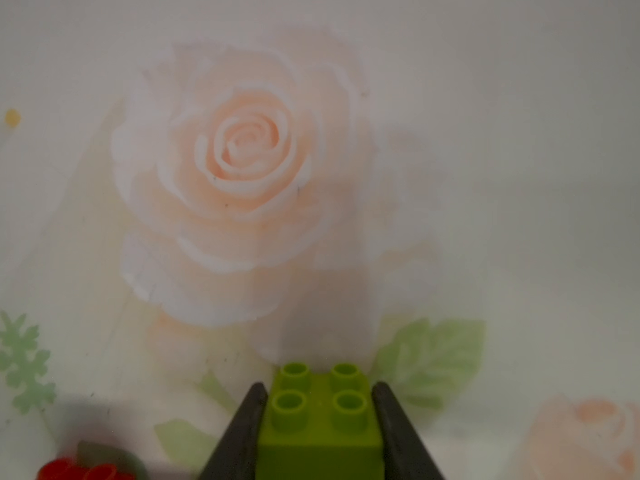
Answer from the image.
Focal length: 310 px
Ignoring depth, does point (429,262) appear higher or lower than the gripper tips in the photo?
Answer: higher
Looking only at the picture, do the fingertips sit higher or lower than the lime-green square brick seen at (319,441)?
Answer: higher
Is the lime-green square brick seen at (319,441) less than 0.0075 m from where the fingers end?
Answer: no
